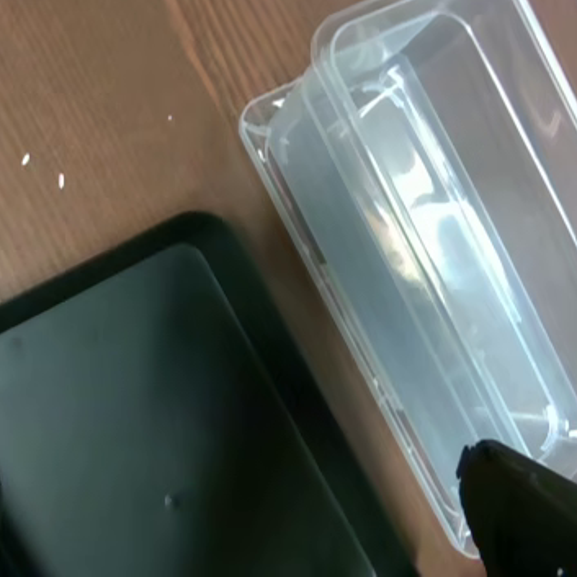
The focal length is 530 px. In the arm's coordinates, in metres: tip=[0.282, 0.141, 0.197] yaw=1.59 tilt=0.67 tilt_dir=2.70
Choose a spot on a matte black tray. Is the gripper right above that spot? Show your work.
Matte black tray: pixel (126, 381)
Going straight down, the gripper lands at: (99, 393)
Offset right in the picture ≈ 0.014 m
Offset up in the picture ≈ 0.007 m
Picture right, in the arm's axes = (cos(yaw), sin(yaw)) = (cos(1.59), sin(1.59)) = (-0.019, 1.000)
Picture up, in the arm's axes = (-sin(yaw), cos(yaw)) = (-1.000, -0.019)
Move = offset right × picture right + offset up × picture up = 0.014 × (-0.019, 1.000) + 0.007 × (-1.000, -0.019) = (-0.007, 0.014) m
New position = tip + move = (0.282, 0.141) + (-0.007, 0.014) = (0.275, 0.155) m
Distance to move = √((-0.007)² + 0.014²) = 0.016 m
Lined up (within 0.02 m)? 0.016 < 0.02, so yes
